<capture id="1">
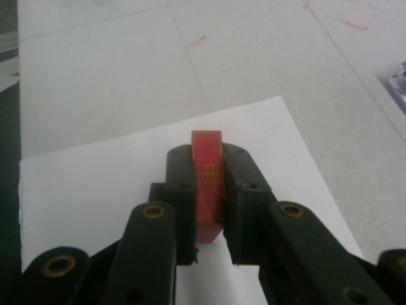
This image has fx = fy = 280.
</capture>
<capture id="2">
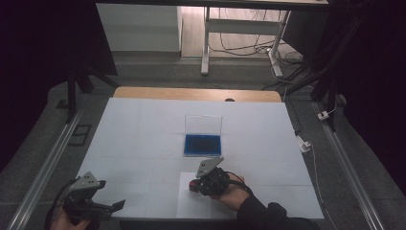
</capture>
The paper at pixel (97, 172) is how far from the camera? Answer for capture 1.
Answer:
about 5.5 in
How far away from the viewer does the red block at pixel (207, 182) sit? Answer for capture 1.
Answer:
about 3.6 in
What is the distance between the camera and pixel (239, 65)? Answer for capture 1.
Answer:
about 6.8 in
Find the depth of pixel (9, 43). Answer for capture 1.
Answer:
about 40.9 in
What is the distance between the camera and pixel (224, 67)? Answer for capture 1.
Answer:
about 6.8 in
